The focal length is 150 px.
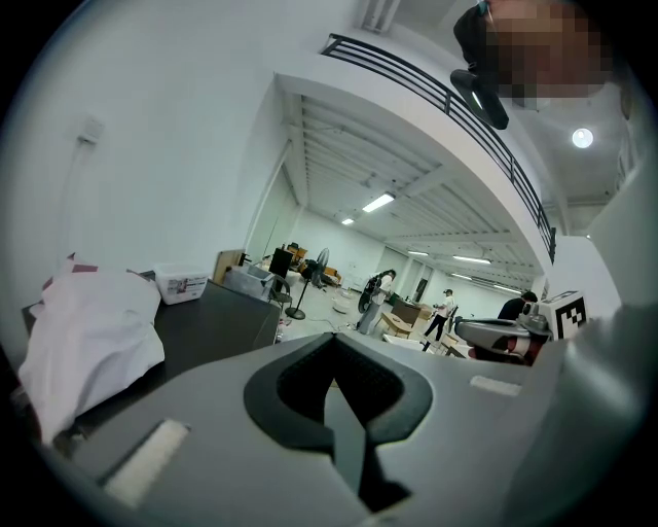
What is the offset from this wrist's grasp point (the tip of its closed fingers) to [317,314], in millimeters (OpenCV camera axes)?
(-300, 1121, 3122)

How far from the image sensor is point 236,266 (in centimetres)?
179.9

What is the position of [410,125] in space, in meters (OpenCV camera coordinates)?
(0.663, -1.120, 0.968)

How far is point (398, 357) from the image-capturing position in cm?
6.8

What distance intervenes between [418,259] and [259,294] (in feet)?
17.69

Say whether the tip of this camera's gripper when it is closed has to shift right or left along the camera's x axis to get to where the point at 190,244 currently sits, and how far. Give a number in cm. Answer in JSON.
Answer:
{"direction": "left", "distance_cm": 104.8}

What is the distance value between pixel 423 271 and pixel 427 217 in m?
2.76

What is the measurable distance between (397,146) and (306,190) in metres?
3.20

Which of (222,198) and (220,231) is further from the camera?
(220,231)

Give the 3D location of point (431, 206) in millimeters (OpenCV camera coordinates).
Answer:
(1893, -1008, 2561)

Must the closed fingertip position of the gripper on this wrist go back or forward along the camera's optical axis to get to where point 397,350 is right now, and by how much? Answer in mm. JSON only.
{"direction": "back", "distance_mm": 33}

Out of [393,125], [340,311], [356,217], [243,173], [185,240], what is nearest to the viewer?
[185,240]

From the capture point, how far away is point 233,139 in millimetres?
889

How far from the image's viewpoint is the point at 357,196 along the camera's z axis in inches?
138.59

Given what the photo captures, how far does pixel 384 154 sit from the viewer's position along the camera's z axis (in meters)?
1.82

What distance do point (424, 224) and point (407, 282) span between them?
8.155 ft

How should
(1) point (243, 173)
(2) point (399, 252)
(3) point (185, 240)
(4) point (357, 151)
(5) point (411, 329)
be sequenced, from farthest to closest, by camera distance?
(2) point (399, 252) > (5) point (411, 329) > (4) point (357, 151) > (1) point (243, 173) > (3) point (185, 240)

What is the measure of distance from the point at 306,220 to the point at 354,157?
317.4cm

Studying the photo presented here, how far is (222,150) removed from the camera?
2.780 feet

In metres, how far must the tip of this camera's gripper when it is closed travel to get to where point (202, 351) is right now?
0.33

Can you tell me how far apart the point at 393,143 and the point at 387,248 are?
403.7cm

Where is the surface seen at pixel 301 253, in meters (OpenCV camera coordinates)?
(-0.964, -0.204, 5.115)

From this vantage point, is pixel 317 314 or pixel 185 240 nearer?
pixel 185 240

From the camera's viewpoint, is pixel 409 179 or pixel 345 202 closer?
pixel 409 179

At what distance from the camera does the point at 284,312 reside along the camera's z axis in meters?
2.71

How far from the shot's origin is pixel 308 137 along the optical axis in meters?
1.98

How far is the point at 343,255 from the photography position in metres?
5.20
